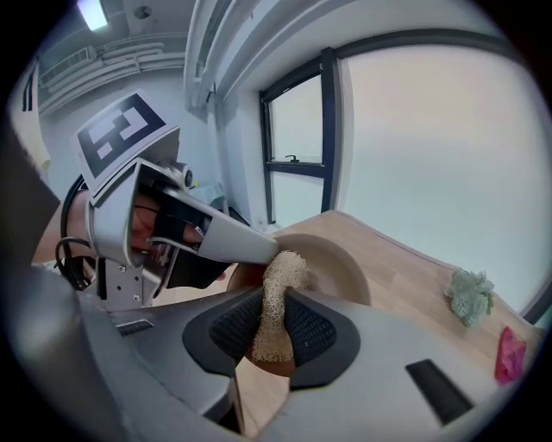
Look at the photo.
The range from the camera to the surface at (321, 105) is 716 millimeters.
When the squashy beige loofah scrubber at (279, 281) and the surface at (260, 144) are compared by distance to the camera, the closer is the squashy beige loofah scrubber at (279, 281).
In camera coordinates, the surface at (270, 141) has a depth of 1324 millimeters.
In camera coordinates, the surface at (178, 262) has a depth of 88 millimeters.
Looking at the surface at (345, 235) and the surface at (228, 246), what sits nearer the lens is the surface at (228, 246).
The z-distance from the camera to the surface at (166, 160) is 83 millimeters.
